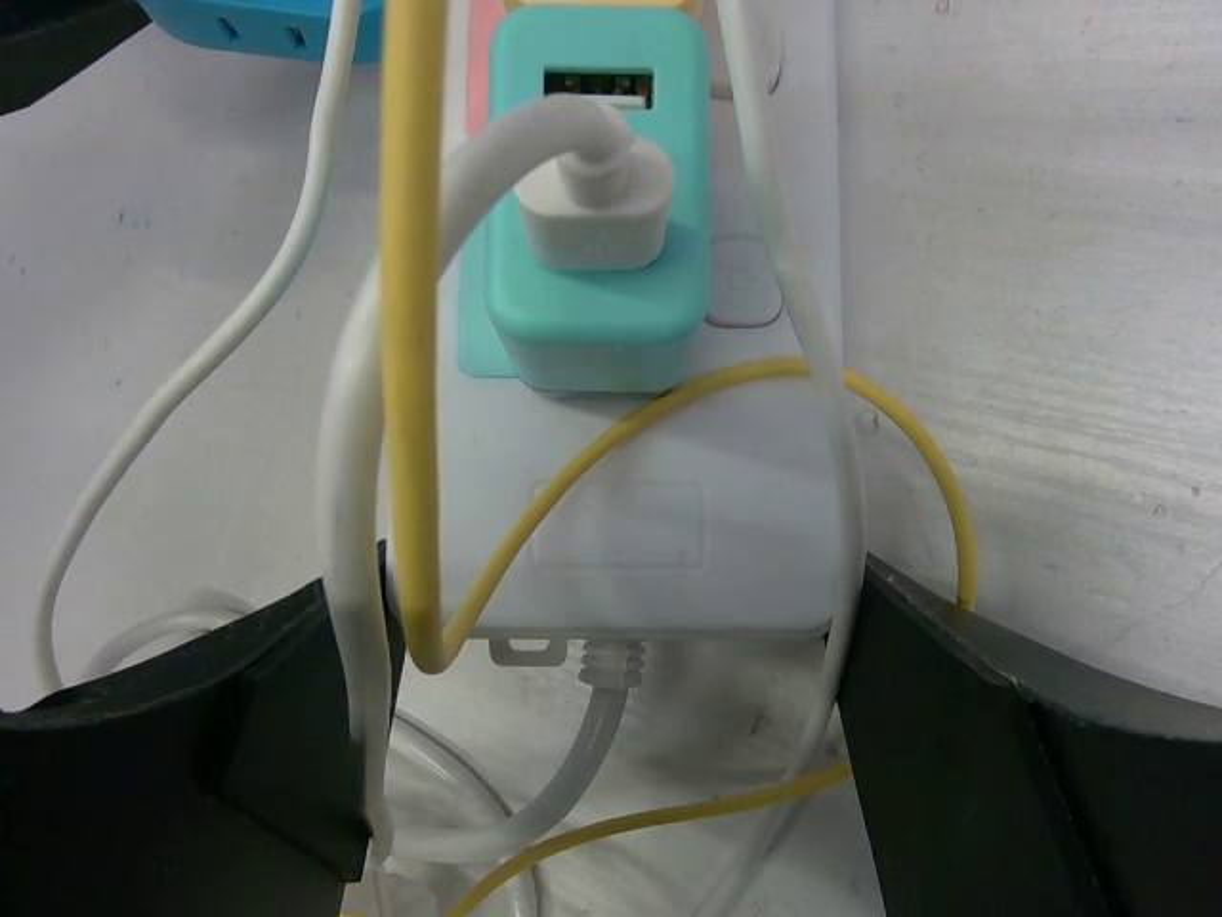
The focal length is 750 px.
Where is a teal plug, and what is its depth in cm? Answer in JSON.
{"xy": [579, 333], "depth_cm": 8.6}
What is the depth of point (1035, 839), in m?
0.072
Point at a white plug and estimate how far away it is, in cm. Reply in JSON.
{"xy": [596, 214], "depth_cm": 7.5}
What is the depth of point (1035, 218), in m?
0.138
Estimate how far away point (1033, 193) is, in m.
0.139
